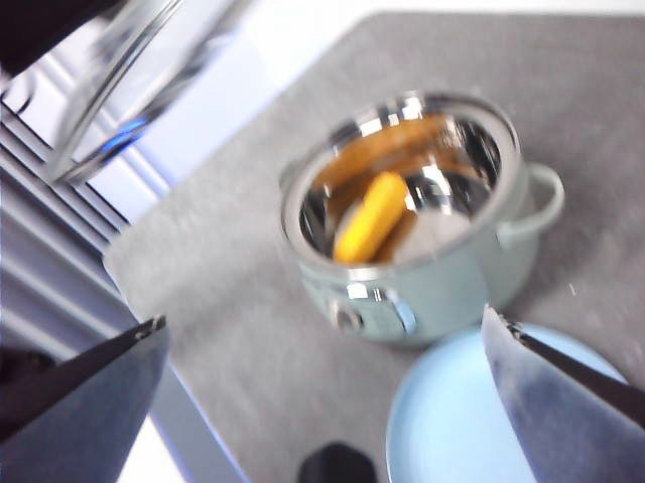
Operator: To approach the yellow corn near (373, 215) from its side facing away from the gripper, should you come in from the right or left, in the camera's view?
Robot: Right.
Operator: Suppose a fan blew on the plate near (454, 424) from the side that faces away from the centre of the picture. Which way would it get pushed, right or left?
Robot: Left.
